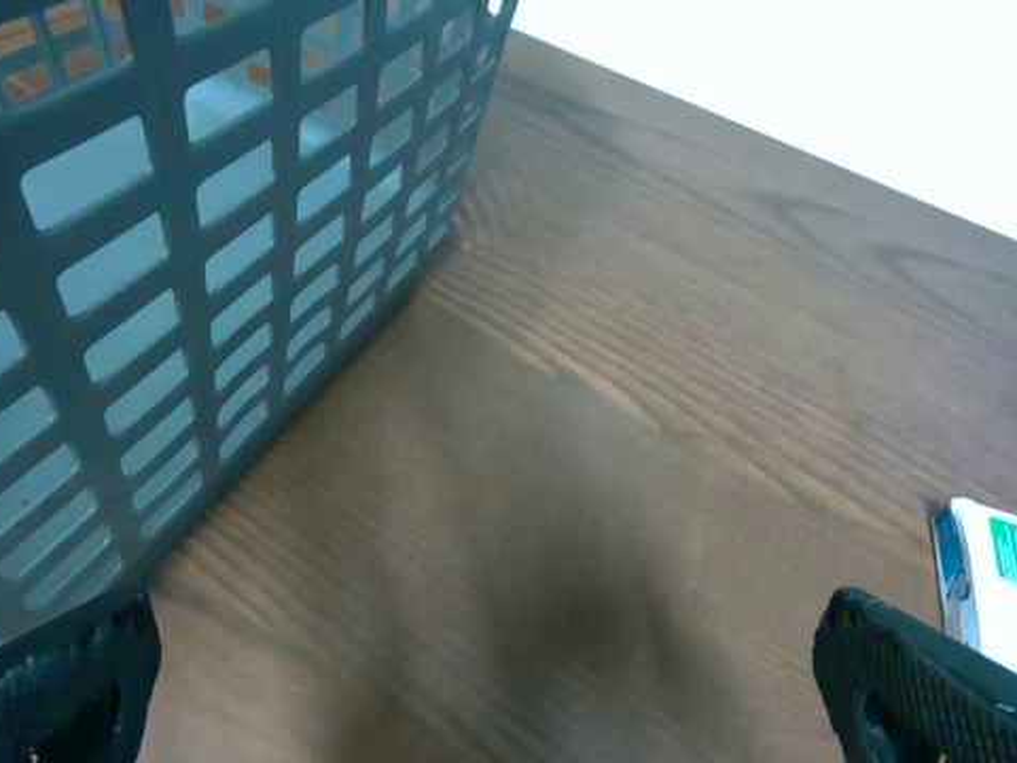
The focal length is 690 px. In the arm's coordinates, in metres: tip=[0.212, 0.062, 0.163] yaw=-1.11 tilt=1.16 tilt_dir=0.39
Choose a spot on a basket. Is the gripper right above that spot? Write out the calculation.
Basket: at (130, 189)
Spot straight below the gripper: below the picture
Error right in the picture ≈ -0.070 m
Error up in the picture ≈ 0.078 m
Picture right, in the arm's axes = (cos(yaw), sin(yaw)) = (cos(-1.11), sin(-1.11)) = (0.445, -0.896)
Picture up, in the arm's axes = (-sin(yaw), cos(yaw)) = (0.896, 0.445)
Move = error right × picture right + error up × picture up = -0.070 × (0.445, -0.896) + 0.078 × (0.896, 0.445) = (0.039, 0.097) m
New position = tip + move = (0.212, 0.062) + (0.039, 0.097) = (0.251, 0.159) m
Distance to move = √(0.039² + 0.097²) = 0.105 m
Lined up (within 0.02 m)? 0.105 ≥ 0.02, so no
